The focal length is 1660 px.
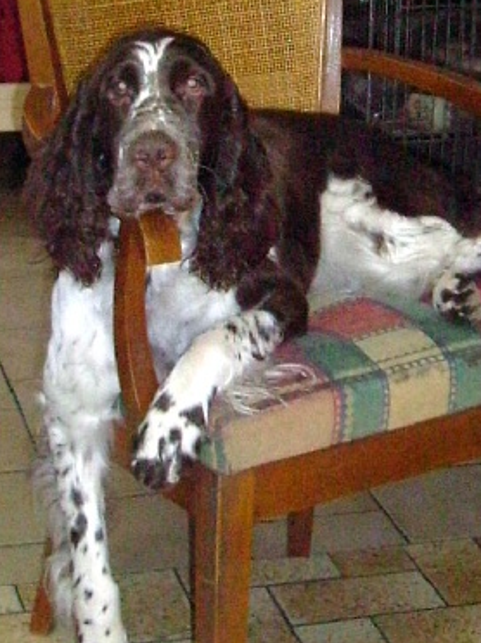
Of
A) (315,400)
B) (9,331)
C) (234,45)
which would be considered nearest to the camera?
(315,400)

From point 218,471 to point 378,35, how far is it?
2.54m

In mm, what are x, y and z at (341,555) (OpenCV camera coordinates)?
(174, 402, 2838)

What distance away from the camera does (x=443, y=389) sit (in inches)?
84.9

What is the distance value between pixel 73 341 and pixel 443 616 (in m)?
0.81

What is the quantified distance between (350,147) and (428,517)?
0.75 m

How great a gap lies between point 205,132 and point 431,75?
492 millimetres

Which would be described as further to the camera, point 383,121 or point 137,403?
point 383,121

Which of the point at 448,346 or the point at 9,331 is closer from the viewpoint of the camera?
the point at 448,346

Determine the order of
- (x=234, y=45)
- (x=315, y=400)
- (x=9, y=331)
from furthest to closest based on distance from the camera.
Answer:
(x=9, y=331) → (x=234, y=45) → (x=315, y=400)

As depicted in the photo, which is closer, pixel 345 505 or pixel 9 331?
pixel 345 505

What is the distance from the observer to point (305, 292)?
7.87 ft

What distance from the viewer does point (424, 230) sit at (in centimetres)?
258

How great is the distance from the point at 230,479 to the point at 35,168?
532 mm

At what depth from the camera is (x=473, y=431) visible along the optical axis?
2.23 m

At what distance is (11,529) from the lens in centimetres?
293

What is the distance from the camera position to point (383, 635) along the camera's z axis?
2591 millimetres

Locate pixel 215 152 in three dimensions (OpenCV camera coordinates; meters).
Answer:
(-0.03, -0.23, 2.21)

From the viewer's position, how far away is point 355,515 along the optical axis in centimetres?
299

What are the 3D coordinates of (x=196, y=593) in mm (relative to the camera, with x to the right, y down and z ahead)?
(-55, 342, 2083)

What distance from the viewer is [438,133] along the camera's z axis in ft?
14.3

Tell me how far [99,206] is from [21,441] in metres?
1.18

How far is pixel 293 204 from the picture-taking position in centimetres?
249
